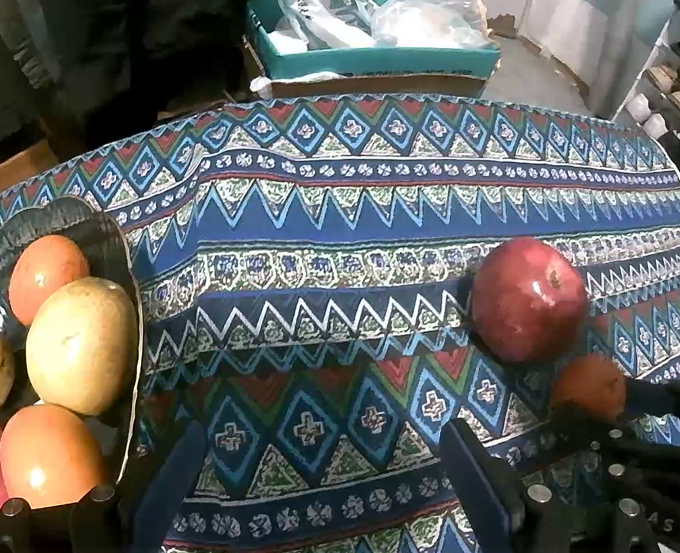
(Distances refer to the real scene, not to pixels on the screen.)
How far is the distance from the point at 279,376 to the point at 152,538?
0.349ft

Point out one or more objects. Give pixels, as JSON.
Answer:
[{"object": "dark glass plate", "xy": [105, 238]}]

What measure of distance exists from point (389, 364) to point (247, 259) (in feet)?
0.31

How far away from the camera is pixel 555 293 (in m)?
0.16

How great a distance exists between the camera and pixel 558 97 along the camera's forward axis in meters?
1.10

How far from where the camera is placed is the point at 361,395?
0.17 metres

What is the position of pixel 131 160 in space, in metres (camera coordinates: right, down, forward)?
(-0.167, -0.101, 0.240)

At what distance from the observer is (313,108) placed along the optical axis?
25.7 centimetres

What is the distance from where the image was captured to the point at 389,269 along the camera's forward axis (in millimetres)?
211

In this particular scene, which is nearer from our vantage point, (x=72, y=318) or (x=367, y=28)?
(x=72, y=318)

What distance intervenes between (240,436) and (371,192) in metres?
0.17

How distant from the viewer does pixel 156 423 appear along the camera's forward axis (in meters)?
0.16

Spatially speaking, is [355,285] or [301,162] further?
[301,162]

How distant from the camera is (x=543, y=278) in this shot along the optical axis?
160 mm

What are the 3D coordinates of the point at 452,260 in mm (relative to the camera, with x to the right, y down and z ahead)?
(74, -12, 224)

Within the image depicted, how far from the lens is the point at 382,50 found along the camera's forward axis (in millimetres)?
388

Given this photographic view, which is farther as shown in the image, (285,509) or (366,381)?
(366,381)

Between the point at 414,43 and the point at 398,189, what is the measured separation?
0.35 metres
